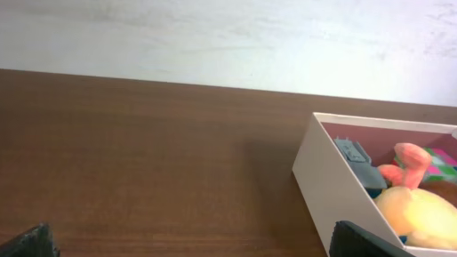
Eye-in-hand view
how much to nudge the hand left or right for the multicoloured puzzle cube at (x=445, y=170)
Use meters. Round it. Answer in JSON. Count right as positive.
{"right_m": 0.30}
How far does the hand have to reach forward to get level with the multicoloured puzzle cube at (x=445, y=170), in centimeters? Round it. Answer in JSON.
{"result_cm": 22}
